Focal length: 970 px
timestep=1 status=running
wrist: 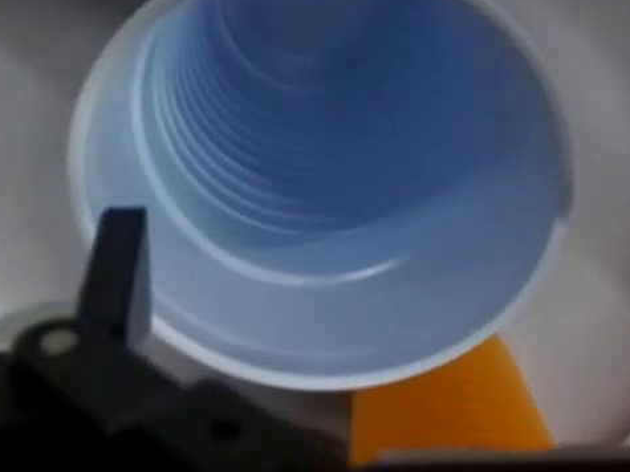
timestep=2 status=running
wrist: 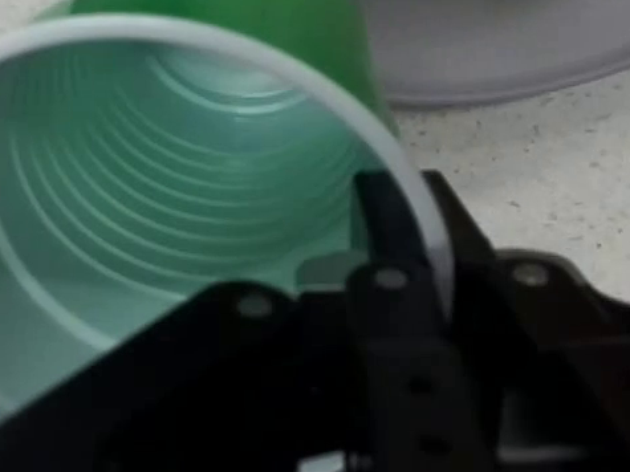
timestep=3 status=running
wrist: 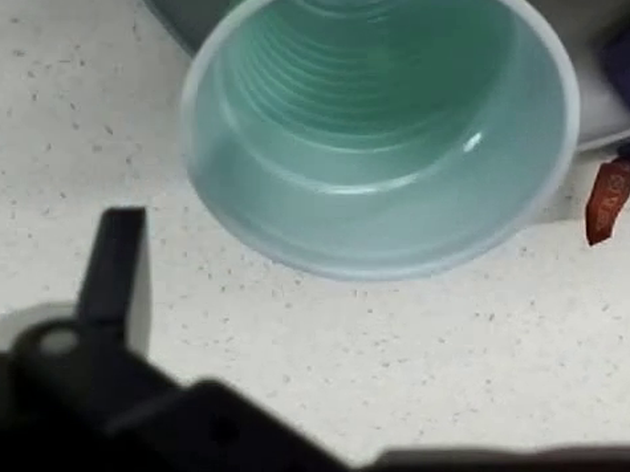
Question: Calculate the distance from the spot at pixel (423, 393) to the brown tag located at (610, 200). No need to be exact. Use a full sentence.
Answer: The straight-line distance between the spot at pixel (423, 393) and the brown tag located at (610, 200) is 14 cm.

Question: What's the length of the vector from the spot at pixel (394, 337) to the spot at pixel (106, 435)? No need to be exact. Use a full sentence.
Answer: The distance from the spot at pixel (394, 337) to the spot at pixel (106, 435) is 35 cm.

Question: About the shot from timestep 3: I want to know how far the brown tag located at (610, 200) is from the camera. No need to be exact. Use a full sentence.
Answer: The depth of the brown tag located at (610, 200) is 37 cm.

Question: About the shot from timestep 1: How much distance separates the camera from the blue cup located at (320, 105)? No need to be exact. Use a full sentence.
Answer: The blue cup located at (320, 105) sits 28 cm from the camera.

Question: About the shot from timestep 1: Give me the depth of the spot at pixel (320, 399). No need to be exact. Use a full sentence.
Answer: The distance between the lens and the spot at pixel (320, 399) is 36 cm.

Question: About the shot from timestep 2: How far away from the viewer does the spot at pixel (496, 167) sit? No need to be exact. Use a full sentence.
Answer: The spot at pixel (496, 167) appears at a camera distance of 32 cm.

